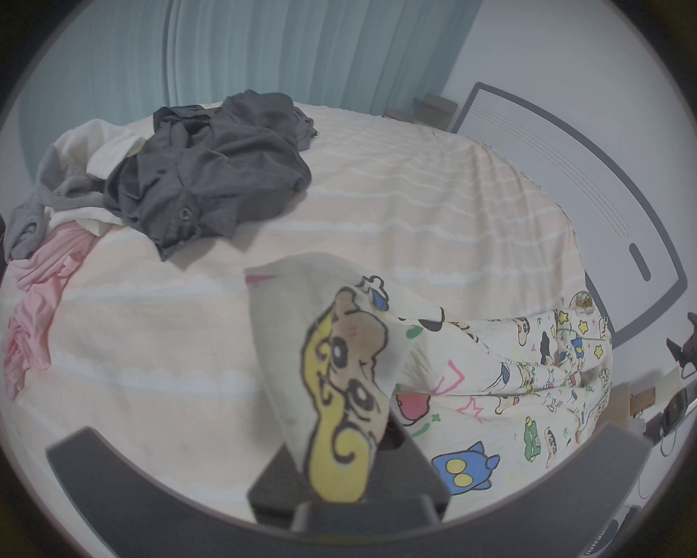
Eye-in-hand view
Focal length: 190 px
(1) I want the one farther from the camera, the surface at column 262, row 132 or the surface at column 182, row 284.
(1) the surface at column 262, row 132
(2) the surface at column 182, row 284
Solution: (1)
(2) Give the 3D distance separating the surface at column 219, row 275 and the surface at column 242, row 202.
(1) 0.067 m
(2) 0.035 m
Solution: (1)
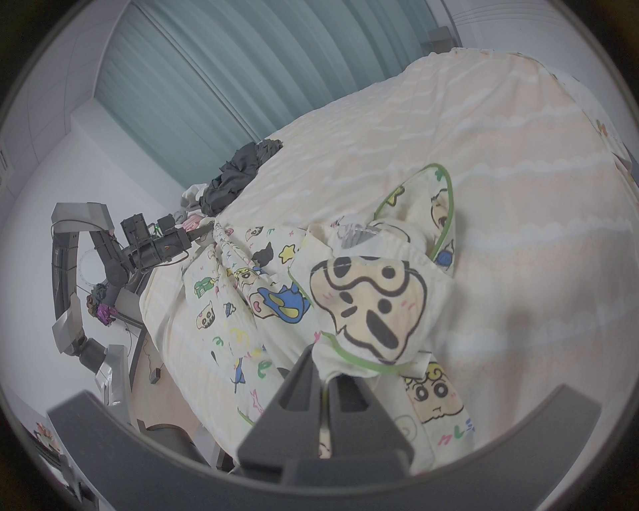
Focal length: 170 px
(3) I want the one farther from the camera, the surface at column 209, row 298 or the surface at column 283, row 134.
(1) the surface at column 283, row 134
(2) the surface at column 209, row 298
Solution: (1)
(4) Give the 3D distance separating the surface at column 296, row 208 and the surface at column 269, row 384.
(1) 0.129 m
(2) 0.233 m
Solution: (2)
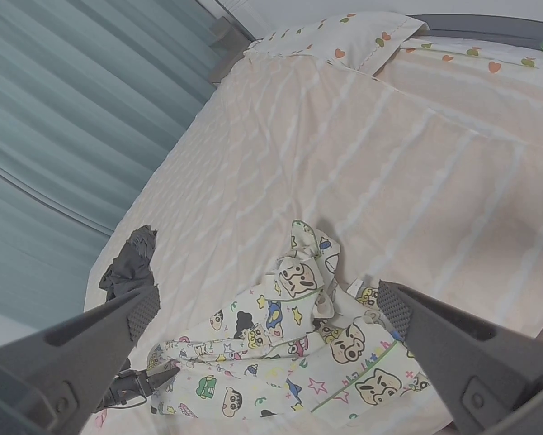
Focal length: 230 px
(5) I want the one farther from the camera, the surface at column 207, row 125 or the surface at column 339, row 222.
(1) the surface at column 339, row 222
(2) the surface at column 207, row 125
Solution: (2)
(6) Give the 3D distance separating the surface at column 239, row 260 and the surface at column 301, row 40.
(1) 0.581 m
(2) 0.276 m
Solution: (1)
